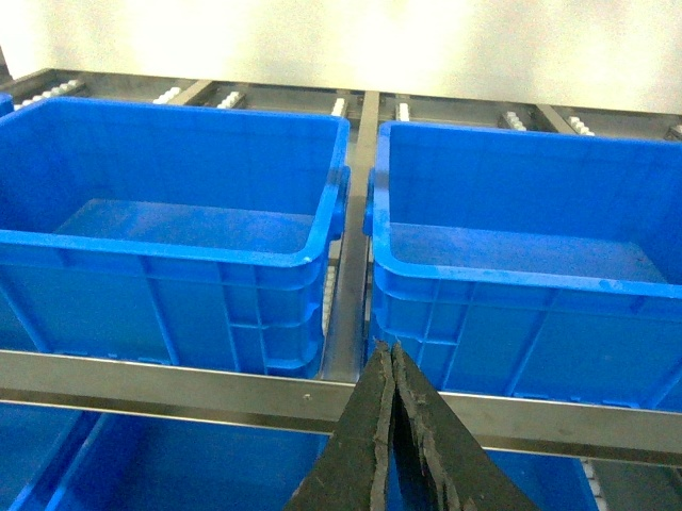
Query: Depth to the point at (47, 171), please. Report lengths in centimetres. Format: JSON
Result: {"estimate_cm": 58.8}
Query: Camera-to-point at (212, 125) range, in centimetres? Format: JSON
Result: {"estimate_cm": 58.3}
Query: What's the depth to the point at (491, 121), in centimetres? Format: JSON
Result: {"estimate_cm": 113.5}
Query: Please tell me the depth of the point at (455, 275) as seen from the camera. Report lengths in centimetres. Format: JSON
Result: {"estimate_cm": 31.8}
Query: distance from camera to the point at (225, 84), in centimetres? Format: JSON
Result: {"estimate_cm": 117.1}
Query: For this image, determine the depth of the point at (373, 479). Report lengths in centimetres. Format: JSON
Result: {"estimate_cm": 6.3}
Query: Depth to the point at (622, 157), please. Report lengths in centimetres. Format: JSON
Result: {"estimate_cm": 56.8}
